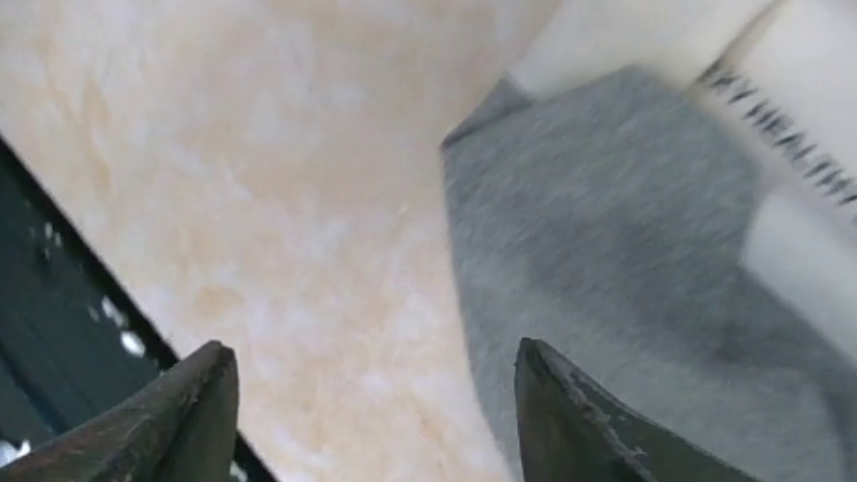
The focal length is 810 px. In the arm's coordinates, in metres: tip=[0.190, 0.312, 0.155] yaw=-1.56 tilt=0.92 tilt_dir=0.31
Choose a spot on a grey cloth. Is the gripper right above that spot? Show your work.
Grey cloth: pixel (599, 175)
Spot straight below the gripper: (513, 309)
Gap right in the image ≈ 0.024 m
Gap up in the image ≈ 0.042 m
Image right, in the arm's axes = (cos(yaw), sin(yaw)) = (cos(-1.56), sin(-1.56)) = (0.011, -1.000)
Image up, in the arm's axes = (-sin(yaw), cos(yaw)) = (1.000, 0.011)
Move = gap right · image right + gap up · image up = 0.024 · (0.011, -1.000) + 0.042 · (1.000, 0.011) = (0.042, -0.024) m
Target = tip + move = (0.190, 0.312) + (0.042, -0.024) = (0.232, 0.288) m
Length of the move = √(0.042² + (-0.024)²) = 0.048 m
Lined up (within 0.02 m)? 0.048 ≥ 0.02, so no
